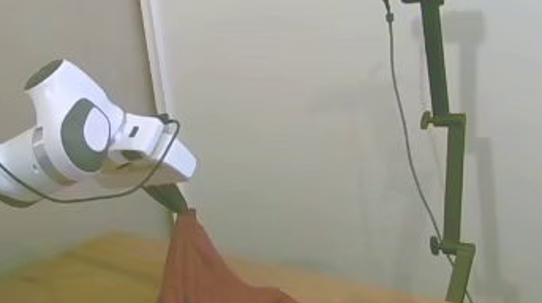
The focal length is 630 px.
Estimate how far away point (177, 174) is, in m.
0.95
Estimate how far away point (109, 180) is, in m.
1.05
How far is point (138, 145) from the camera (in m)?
0.91
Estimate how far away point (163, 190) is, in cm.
102.2
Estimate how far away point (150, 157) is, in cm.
91.8
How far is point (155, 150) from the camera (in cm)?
92.1
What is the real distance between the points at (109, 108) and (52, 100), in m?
0.10
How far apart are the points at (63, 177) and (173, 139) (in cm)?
18.1
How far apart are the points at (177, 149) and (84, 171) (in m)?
0.16
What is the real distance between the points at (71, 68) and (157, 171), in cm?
20.2
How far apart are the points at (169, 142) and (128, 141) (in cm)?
6.1
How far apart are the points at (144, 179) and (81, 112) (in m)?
0.20
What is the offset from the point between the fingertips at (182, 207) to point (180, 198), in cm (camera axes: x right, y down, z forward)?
-0.2, -1.7, -2.0
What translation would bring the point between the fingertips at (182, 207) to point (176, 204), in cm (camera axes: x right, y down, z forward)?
-1.0, -0.7, -2.8
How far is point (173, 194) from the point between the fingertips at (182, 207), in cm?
4.9
